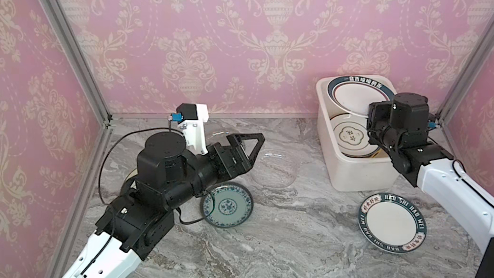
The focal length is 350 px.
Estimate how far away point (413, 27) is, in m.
1.011
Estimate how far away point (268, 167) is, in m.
1.102
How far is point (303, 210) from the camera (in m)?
1.003
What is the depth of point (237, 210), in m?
1.003
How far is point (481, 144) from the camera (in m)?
1.090
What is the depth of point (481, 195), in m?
0.534
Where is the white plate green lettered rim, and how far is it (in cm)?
(392, 222), 98.8 cm
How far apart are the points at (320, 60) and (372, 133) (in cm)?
38.2
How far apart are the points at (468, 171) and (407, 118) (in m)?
0.647
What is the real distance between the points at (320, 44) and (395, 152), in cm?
49.7
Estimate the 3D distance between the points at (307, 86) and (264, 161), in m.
0.296
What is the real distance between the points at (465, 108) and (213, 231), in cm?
90.7
